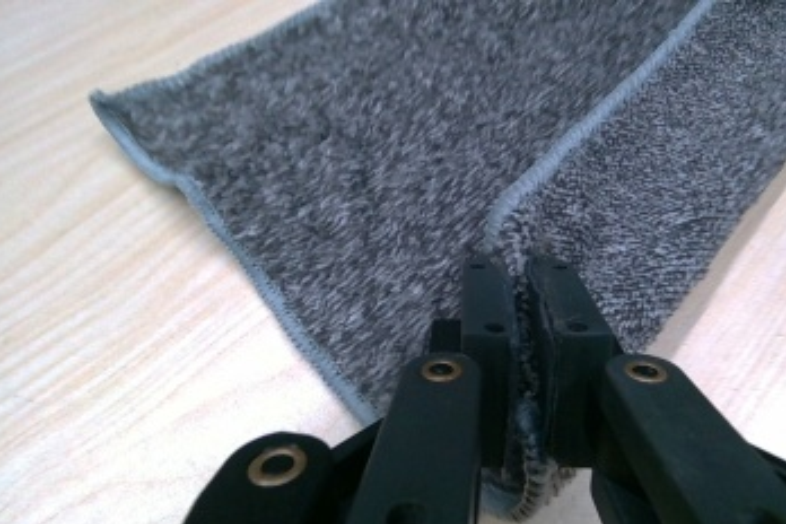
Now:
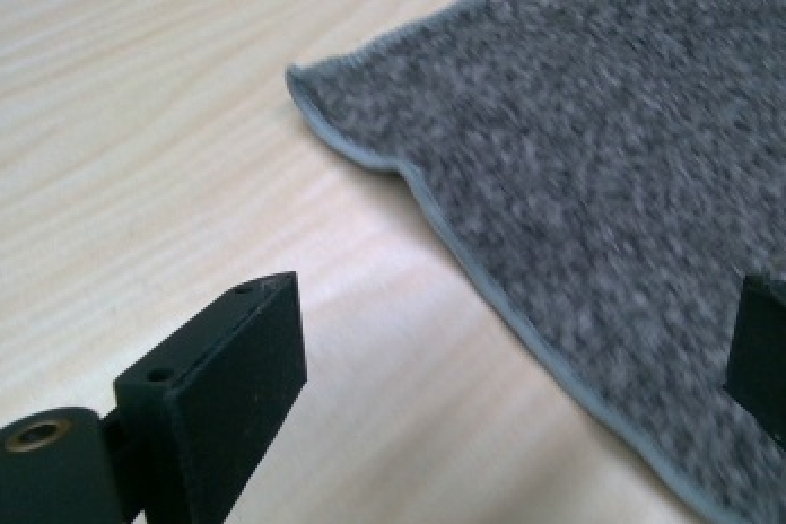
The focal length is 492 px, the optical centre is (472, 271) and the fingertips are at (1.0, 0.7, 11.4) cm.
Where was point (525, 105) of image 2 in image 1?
[332, 110]
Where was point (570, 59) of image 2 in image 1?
[385, 65]
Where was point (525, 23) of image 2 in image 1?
[352, 34]
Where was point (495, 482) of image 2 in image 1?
out of view
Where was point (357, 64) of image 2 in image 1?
[177, 86]
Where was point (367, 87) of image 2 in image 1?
[179, 107]
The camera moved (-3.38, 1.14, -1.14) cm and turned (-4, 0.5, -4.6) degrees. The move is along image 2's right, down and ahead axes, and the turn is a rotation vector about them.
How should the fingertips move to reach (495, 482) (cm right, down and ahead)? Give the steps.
In image 1: out of view, so can't triangulate
Estimated depth: about 12.7 cm
Right of the camera = (x - centre x) * depth / focal length = (495 - 472) * 12.7 / 492 = 0.6 cm
Down from the camera = (y - centre y) * depth / focal length = (482 - 271) * 12.7 / 492 = 5.4 cm
From the fingertips = (right, down, depth) - fingertips = (0.6, 5.4, 12.7) - (1.0, 0.7, 11.4) = (-0.4, 4.7, 1.3) cm
Between the fingers? no
